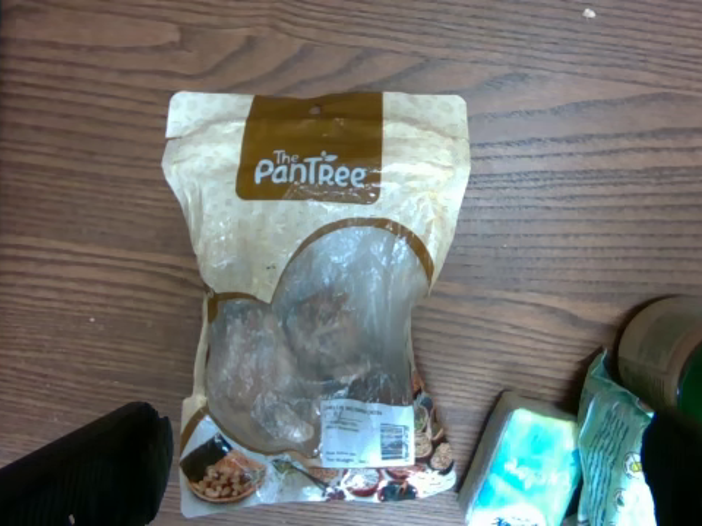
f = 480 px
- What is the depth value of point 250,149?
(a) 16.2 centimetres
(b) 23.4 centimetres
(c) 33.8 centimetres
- (b)
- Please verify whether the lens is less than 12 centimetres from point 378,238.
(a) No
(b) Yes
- (a)
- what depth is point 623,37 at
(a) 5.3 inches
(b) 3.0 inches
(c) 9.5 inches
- (c)
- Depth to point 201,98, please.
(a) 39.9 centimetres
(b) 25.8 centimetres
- (b)
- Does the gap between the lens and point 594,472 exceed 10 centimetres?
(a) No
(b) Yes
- (b)
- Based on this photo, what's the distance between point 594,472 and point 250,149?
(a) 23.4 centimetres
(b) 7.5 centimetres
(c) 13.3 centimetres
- (a)
